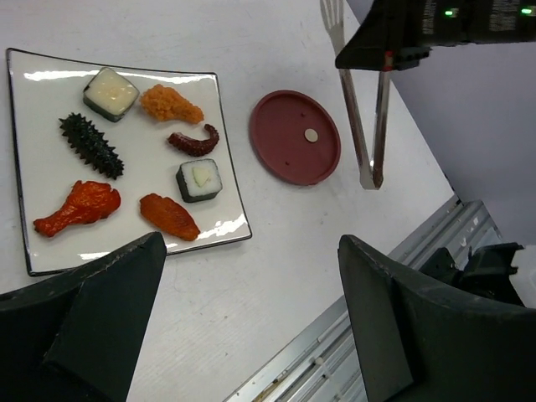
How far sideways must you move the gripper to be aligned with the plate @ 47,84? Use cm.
Approximately 21.8 cm to the left.
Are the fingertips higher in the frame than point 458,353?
Yes.
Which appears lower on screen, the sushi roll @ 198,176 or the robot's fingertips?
The robot's fingertips are lower in the camera image.
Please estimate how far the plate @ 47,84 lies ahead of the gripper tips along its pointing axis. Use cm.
22.5 cm.
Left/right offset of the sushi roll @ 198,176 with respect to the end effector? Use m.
For the sushi roll @ 198,176: 0.065 m to the left.
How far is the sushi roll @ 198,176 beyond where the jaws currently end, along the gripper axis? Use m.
0.167 m in the pointing direction.
